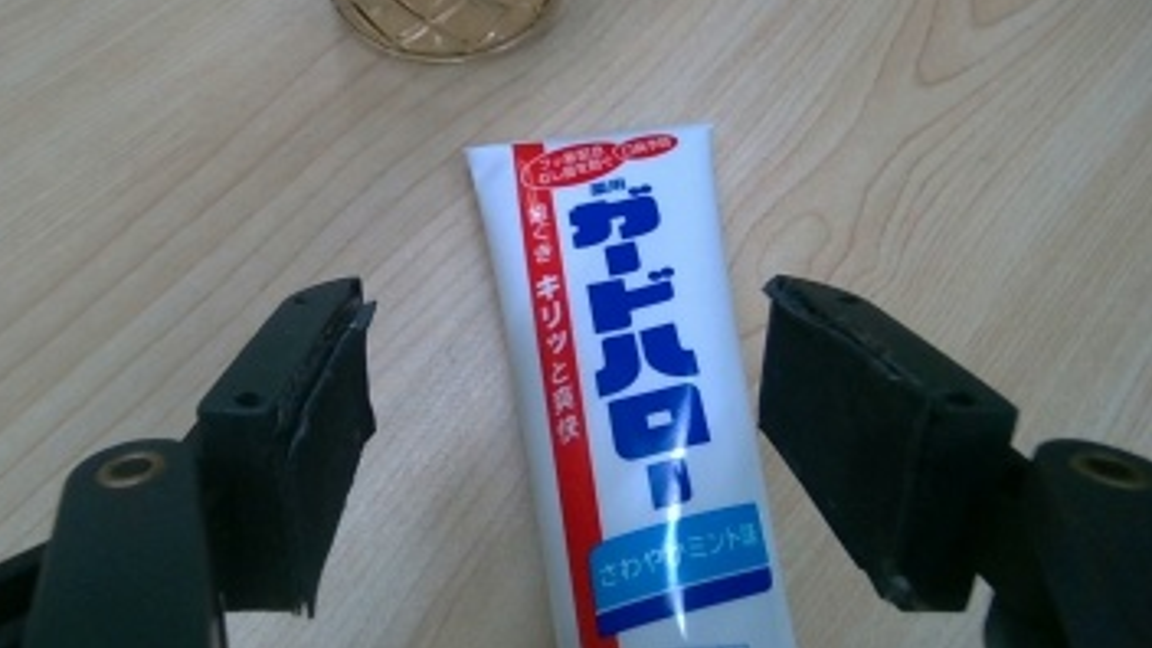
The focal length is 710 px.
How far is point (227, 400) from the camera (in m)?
0.069
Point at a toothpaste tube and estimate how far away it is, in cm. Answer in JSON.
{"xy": [600, 204], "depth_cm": 15.8}
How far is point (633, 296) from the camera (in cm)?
14.4
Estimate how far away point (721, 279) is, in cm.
15.0
